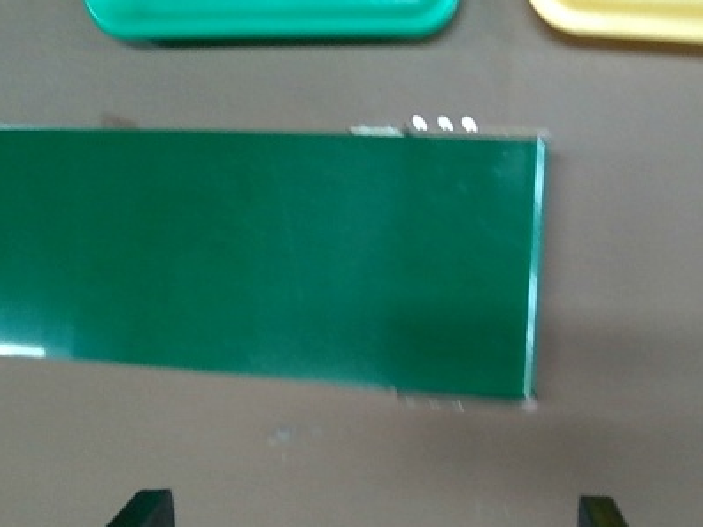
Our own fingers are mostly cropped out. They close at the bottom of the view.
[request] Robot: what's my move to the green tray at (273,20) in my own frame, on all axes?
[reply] Left: 8.6 cm, up: 18.2 cm, forward: 30.2 cm
